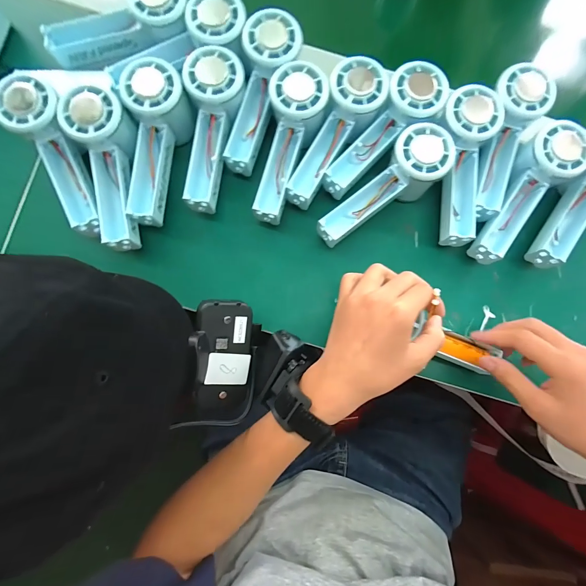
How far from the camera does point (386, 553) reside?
0.964ft

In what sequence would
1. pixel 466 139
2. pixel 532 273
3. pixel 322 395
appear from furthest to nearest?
1. pixel 532 273
2. pixel 466 139
3. pixel 322 395

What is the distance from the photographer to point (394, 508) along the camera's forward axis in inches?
13.84

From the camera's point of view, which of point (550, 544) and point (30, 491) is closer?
point (30, 491)

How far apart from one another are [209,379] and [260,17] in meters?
0.356

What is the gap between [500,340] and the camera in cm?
26.6

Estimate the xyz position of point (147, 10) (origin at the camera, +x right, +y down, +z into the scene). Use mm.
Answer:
(-140, -275, 325)

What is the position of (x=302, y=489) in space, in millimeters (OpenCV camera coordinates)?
(13, 232, 349)

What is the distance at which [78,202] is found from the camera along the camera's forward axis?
1.118ft

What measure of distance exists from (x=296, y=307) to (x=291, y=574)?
0.250 meters

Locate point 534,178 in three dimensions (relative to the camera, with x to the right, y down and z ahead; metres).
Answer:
(0.251, -0.118, 0.310)

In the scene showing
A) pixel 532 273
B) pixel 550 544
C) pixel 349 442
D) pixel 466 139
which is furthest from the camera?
pixel 550 544

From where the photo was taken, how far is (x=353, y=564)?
286 millimetres

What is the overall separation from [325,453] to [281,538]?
10.7cm

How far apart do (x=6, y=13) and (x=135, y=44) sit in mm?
162

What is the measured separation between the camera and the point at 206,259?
339mm

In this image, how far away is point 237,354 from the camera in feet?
0.958

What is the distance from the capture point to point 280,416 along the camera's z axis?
9.72 inches

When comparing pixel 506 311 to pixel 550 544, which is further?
pixel 550 544

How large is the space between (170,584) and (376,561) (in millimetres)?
195

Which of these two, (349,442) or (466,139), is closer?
(466,139)

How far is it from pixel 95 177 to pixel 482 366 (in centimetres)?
42.0

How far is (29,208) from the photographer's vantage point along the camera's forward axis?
0.369 metres
